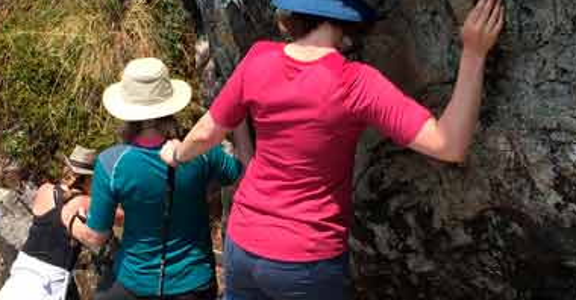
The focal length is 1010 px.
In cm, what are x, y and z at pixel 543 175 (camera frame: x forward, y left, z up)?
(385, -94, -10)

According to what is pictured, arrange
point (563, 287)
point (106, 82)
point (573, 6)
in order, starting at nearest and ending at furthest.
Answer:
point (573, 6) → point (563, 287) → point (106, 82)

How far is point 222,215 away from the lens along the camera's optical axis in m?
6.47

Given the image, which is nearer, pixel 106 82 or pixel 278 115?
pixel 278 115

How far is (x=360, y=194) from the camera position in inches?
180

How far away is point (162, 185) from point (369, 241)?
1047 millimetres

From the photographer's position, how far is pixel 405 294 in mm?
4818

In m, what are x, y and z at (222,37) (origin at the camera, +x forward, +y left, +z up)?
(4.85, 0.32, 0.54)

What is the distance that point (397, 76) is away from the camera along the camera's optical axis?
13.5 ft

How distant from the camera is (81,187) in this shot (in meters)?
5.19

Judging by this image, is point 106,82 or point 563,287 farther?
point 106,82

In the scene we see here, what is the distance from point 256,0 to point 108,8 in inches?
128

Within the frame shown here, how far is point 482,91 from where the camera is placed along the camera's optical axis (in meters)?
3.83

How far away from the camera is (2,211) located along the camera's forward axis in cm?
746

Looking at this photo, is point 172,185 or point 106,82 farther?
point 106,82

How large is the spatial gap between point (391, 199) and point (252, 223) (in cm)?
88

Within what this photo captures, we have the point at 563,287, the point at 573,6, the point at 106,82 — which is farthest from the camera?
the point at 106,82

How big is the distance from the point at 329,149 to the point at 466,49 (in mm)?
593

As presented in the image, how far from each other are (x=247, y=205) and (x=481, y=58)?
103 centimetres

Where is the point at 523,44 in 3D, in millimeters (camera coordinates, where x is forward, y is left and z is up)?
(3667, -825, 368)

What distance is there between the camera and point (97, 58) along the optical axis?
7261mm

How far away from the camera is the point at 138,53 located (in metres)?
7.16

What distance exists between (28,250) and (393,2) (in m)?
2.68
